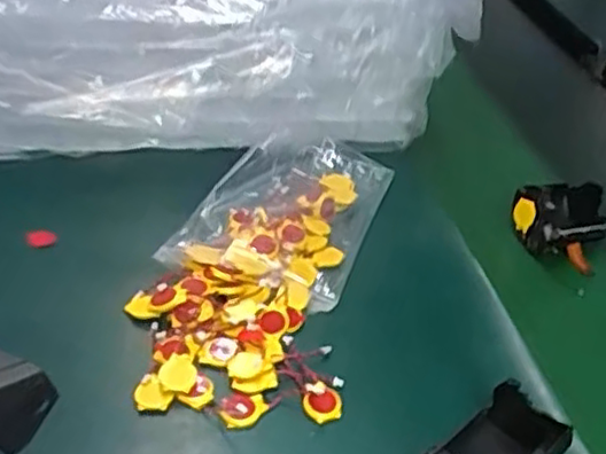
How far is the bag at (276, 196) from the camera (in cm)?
53.4
